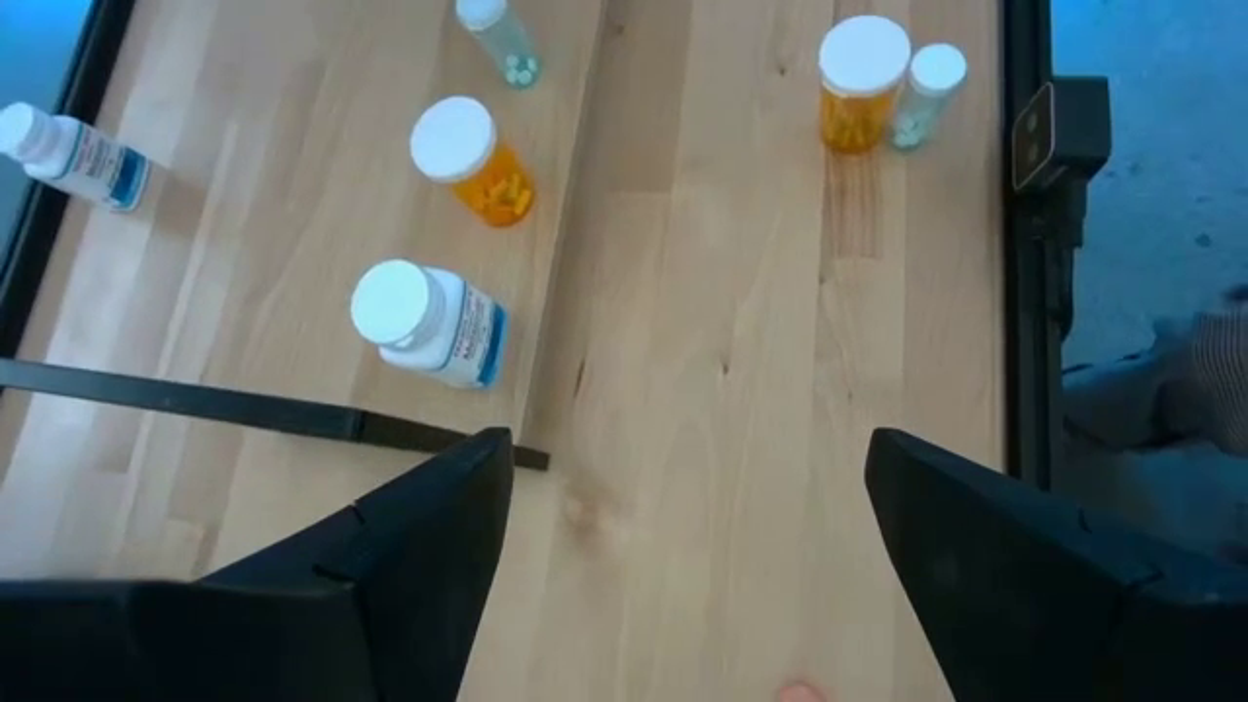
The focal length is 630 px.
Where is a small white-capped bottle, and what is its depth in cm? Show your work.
Position in the image: (938, 67)
Edge pixels: (893, 143), (952, 47)
Size in the image = √((952 - 893)² + (143 - 47)²) = 113 px
Actual size ≈ 6.1 cm
Depth = focal length × actual size / size in the image = 630 × 6.1 / 113 = 34.0 cm
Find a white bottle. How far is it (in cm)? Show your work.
Position in the image: (71, 156)
Edge pixels: (56, 188), (83, 125)
Size in the image = √((83 - 56)² + (188 - 125)²) = 69 px
Actual size ≈ 5.1 cm
Depth = focal length × actual size / size in the image = 630 × 5.1 / 69 = 46.6 cm
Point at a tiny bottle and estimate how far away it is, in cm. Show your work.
Position in the image: (431, 320)
Edge pixels: (413, 370), (448, 272)
Size in the image = √((448 - 413)² + (370 - 272)²) = 104 px
Actual size ≈ 4.9 cm
Depth = focal length × actual size / size in the image = 630 × 4.9 / 104 = 29.7 cm
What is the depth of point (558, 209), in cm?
36.8
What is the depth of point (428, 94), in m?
0.412
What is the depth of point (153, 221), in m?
0.504
